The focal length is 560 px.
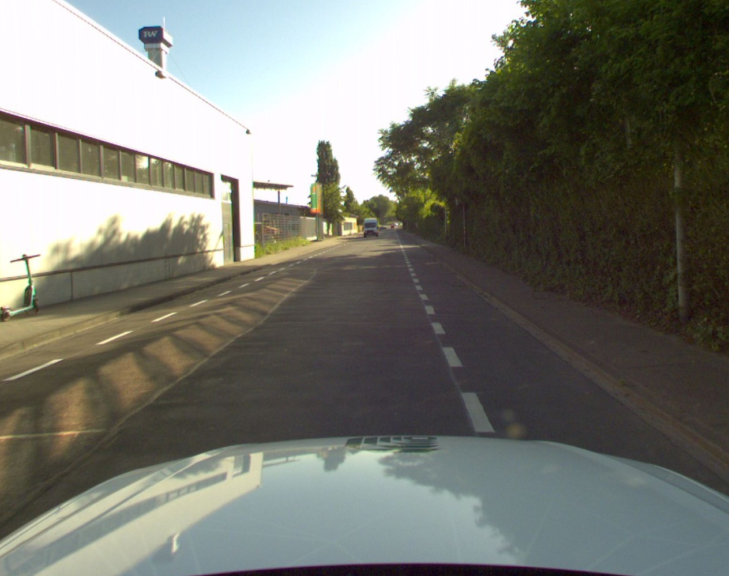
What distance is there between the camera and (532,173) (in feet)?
41.2

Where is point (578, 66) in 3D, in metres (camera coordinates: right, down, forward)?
(2.90, -2.96, 7.18)

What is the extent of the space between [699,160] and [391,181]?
29.8m

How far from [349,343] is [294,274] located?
35.4 ft

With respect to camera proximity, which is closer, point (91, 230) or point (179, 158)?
point (91, 230)

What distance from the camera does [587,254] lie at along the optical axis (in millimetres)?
10836

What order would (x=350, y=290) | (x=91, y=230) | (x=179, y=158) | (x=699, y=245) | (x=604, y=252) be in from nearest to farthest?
1. (x=699, y=245)
2. (x=604, y=252)
3. (x=350, y=290)
4. (x=91, y=230)
5. (x=179, y=158)

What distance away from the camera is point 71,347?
8357 millimetres

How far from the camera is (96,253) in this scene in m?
15.3

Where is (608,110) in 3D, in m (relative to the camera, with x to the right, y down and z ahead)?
(3.43, -2.46, 7.50)

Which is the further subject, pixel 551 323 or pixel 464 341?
pixel 551 323

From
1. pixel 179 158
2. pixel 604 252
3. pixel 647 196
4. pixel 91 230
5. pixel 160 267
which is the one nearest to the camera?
pixel 647 196

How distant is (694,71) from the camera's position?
5373mm

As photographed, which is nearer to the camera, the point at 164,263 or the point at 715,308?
the point at 715,308

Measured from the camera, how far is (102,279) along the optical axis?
1560 cm

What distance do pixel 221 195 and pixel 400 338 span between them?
20989 millimetres

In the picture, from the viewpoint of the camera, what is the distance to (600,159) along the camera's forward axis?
8.99 metres

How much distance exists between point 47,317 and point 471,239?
2027cm

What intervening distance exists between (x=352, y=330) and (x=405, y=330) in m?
0.79

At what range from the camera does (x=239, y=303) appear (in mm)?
11223

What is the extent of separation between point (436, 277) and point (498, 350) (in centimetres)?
909

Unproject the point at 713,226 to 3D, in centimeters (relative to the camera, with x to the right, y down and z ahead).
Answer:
(411, -72, 640)

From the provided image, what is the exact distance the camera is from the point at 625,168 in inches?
334
